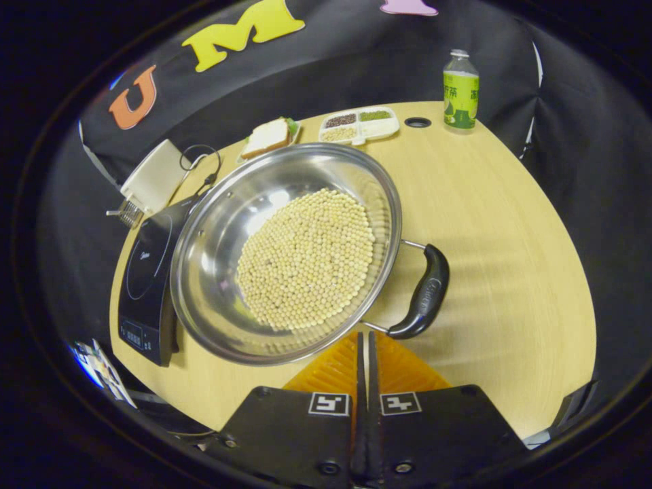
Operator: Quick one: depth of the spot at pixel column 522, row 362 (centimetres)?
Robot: 12 cm
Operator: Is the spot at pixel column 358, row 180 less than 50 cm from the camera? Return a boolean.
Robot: true
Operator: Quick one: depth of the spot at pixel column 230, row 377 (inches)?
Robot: 9 in
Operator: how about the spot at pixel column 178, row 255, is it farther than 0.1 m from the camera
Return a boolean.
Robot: true
